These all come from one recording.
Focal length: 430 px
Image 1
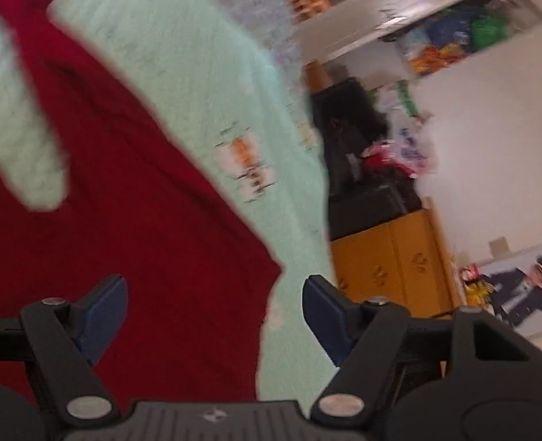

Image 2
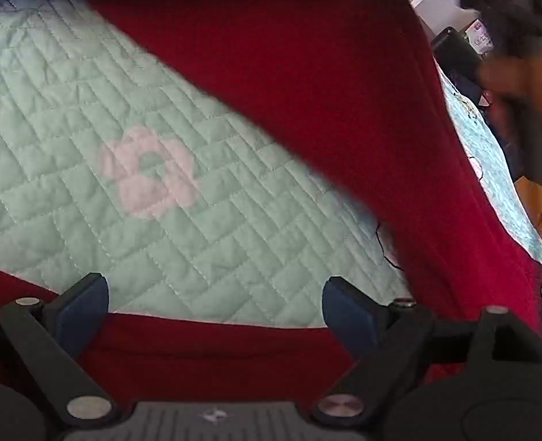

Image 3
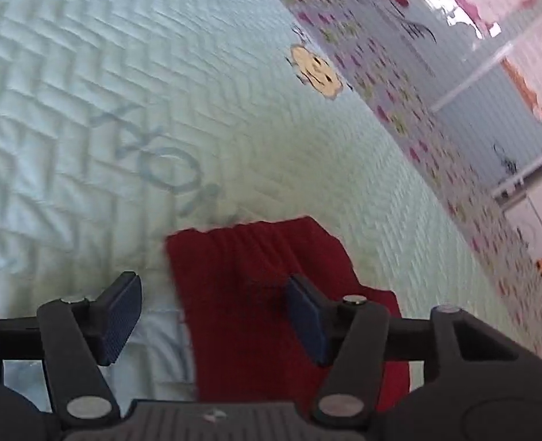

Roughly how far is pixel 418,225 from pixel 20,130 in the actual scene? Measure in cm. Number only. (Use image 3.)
38
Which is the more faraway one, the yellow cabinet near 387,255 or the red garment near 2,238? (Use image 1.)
yellow cabinet
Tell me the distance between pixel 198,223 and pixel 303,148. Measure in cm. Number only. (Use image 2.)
11
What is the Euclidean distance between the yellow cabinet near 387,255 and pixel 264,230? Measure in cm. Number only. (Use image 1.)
92
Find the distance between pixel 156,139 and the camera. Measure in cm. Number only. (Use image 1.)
47
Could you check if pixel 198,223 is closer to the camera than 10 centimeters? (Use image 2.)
No.
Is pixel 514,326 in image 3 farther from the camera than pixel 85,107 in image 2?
Yes.
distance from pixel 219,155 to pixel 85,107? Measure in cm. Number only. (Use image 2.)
8
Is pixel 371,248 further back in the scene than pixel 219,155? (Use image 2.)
Yes.
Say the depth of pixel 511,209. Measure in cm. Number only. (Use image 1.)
177
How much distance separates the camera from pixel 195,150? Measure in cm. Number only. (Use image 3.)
21
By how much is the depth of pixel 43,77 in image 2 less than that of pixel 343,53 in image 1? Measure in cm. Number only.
234
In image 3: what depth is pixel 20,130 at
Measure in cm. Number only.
14
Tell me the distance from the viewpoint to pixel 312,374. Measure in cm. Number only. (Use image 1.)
68
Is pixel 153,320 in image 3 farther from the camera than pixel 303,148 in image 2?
No.
